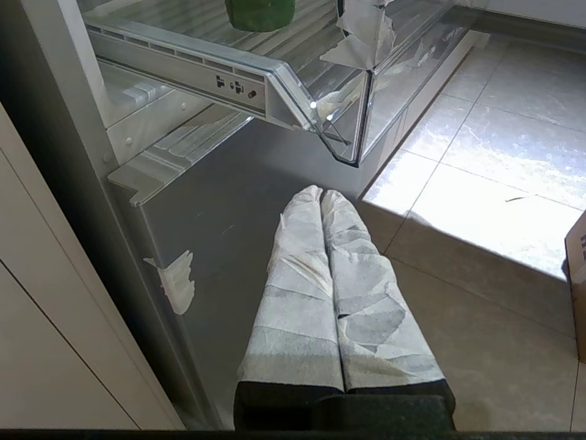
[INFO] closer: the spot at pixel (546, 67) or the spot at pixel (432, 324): The spot at pixel (432, 324).
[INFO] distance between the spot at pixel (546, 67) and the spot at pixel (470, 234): 1.24 m.
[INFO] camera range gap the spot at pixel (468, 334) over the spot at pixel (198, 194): 0.62 m.
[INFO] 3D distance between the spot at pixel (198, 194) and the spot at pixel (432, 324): 0.88 m.
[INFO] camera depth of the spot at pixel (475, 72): 1.97 m.
